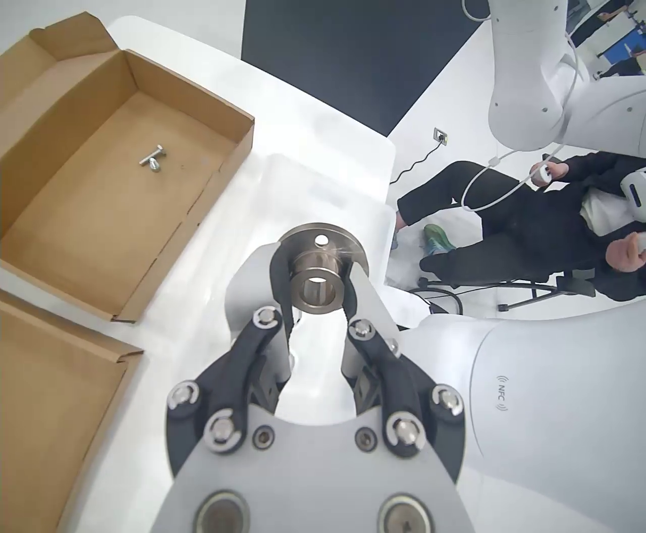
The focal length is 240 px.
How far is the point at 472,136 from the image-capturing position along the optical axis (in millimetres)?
1910

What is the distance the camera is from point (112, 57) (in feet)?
0.979

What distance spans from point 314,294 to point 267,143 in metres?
0.381

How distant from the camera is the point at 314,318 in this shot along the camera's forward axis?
0.370 meters

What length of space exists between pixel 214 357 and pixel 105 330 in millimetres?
135

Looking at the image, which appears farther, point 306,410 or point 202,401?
point 306,410

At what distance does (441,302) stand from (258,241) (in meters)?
1.334

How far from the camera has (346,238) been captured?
11.8 cm

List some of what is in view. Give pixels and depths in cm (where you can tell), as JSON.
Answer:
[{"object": "bolt", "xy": [152, 163], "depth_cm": 33.4}, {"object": "metal flanged bushing", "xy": [318, 280]}]

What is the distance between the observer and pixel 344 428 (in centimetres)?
6.1

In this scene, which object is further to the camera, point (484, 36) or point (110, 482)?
point (484, 36)

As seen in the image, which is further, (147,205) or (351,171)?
(351,171)

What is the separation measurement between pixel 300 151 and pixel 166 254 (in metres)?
0.292

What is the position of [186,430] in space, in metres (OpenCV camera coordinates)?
(-0.035, 0.043, 0.063)

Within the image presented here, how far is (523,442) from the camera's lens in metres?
0.231

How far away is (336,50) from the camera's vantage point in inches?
34.31

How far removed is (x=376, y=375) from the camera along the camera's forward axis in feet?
0.256

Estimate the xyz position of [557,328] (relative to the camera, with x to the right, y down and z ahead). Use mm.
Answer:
(266, 64, 246)
